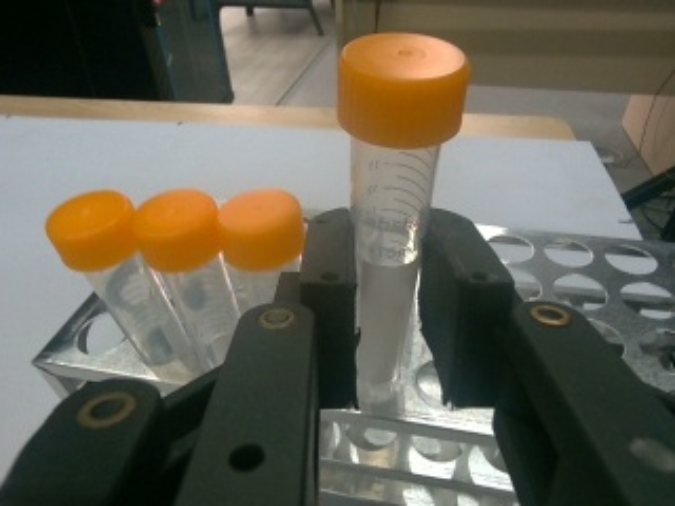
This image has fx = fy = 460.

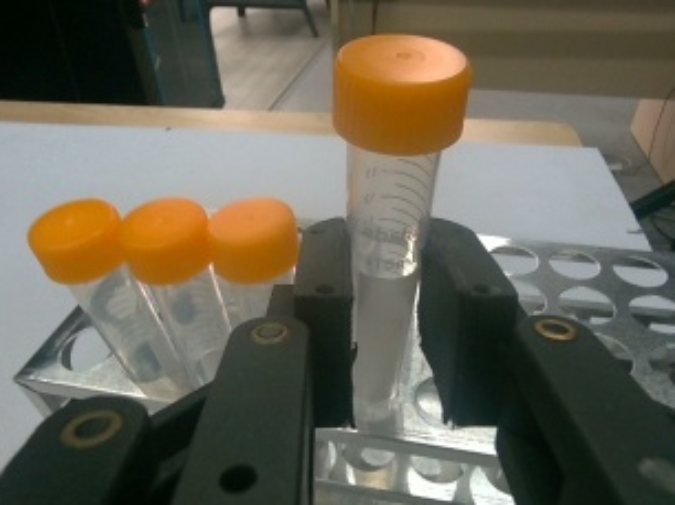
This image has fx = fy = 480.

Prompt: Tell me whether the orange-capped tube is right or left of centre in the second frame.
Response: left

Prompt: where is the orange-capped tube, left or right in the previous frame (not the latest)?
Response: left

